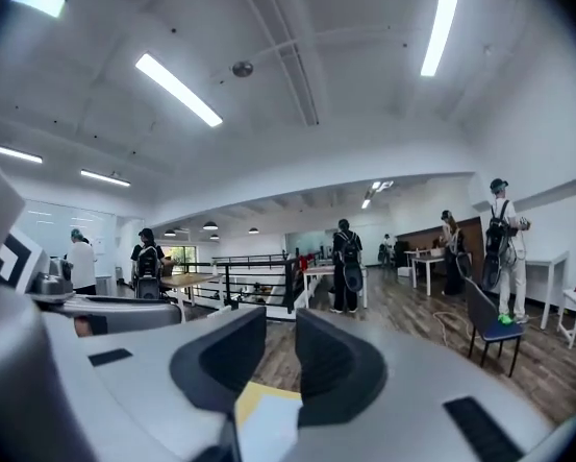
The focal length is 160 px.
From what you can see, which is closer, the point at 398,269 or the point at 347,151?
the point at 347,151

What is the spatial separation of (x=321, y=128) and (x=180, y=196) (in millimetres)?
3842

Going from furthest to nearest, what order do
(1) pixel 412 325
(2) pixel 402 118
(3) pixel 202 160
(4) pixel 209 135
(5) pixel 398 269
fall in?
(5) pixel 398 269 > (3) pixel 202 160 > (4) pixel 209 135 > (2) pixel 402 118 > (1) pixel 412 325

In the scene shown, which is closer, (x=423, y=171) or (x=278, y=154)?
(x=423, y=171)

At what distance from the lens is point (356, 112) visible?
8.060 ft

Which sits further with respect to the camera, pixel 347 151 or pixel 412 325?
pixel 347 151

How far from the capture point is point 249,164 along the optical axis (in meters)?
3.086

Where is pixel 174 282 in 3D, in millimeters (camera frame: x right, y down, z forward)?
(-1900, 864, 2216)

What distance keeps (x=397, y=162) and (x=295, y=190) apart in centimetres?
183.8

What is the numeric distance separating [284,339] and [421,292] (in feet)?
11.018

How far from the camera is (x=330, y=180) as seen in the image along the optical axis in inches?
100.28

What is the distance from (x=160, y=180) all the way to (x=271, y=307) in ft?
16.669

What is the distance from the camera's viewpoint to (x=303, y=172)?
2712 mm

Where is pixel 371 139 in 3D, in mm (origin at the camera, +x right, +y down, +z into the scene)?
(1495, -1629, 2390)

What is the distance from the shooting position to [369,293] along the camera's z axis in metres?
3.582

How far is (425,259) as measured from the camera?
114.65 inches

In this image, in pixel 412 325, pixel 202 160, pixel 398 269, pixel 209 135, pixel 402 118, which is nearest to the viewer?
pixel 412 325

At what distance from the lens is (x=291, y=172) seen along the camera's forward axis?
278.1 centimetres

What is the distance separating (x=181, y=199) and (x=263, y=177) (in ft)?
8.126

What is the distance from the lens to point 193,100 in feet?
4.273

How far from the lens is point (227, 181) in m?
3.220

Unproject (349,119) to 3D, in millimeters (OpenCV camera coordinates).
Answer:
(1182, -2115, 2517)

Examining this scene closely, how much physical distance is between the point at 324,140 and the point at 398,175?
144.0 centimetres
